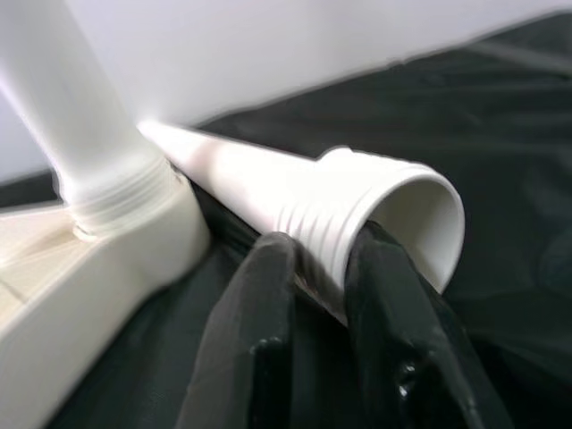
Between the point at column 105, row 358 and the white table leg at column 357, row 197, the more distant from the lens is the point at column 105, row 358.
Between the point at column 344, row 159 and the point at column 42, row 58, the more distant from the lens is the point at column 42, row 58.
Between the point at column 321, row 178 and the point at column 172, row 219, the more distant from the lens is the point at column 172, row 219.
